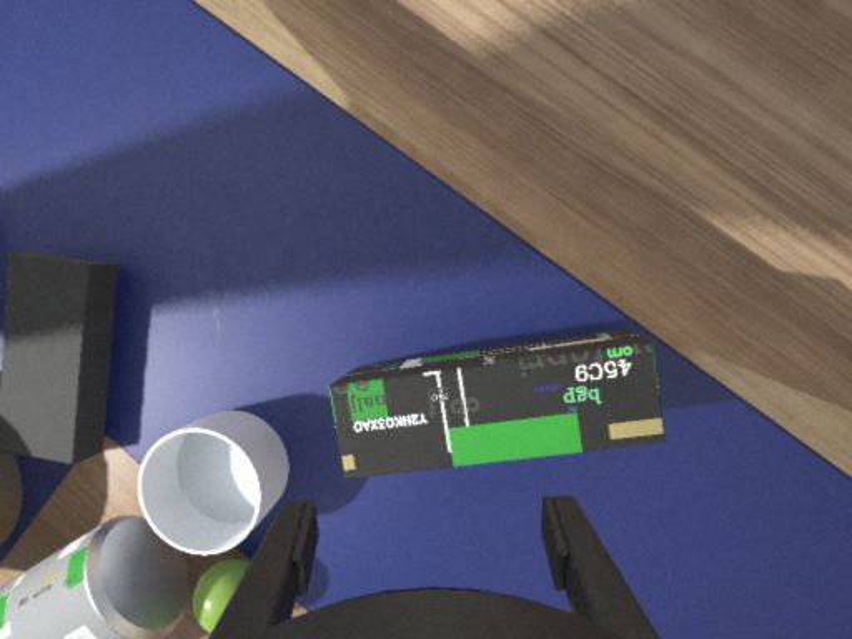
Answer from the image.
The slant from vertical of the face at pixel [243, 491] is 90°.
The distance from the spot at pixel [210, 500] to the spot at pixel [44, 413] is 9.9 centimeters.
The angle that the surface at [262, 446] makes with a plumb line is 1°.
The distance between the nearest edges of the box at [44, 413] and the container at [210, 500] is 4.7 centimeters.
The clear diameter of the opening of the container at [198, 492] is 6.1 centimeters.
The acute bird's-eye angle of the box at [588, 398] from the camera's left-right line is 9°.
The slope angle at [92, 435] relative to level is 90°.
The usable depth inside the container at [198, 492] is 3.2 centimeters.
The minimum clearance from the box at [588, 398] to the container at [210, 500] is 4.6 centimeters.
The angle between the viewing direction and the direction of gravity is 9°.
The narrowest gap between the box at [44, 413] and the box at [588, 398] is 14.1 centimeters.
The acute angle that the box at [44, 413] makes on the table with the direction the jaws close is 81°.
